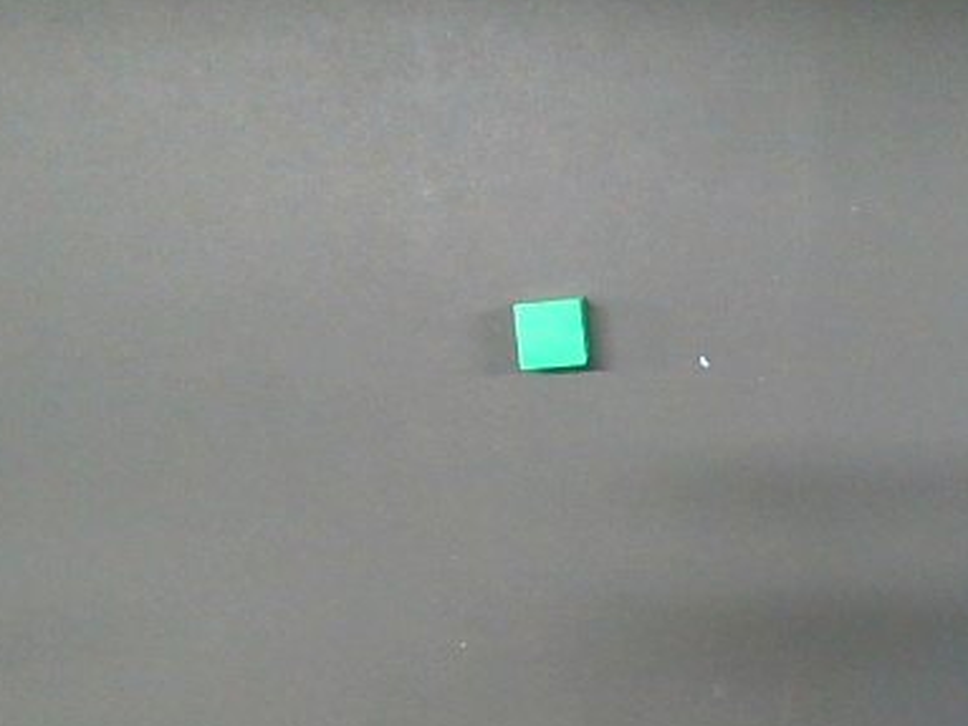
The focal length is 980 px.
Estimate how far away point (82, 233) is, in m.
0.548
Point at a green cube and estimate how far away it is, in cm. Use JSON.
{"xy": [552, 327], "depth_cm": 52.8}
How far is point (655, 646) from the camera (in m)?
0.592
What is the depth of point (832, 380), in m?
0.549
